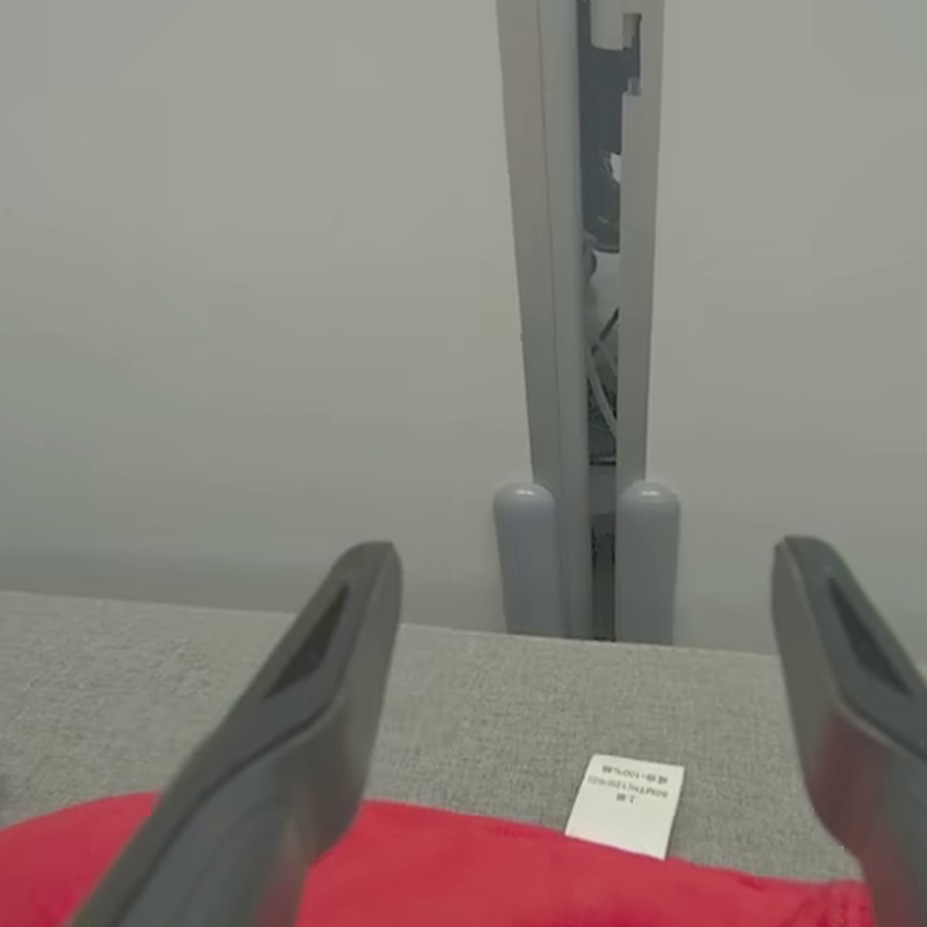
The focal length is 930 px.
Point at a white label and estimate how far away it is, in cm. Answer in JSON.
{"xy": [626, 797], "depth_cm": 24.1}
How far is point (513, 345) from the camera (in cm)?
52.5
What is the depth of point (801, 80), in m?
0.425
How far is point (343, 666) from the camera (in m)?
0.085
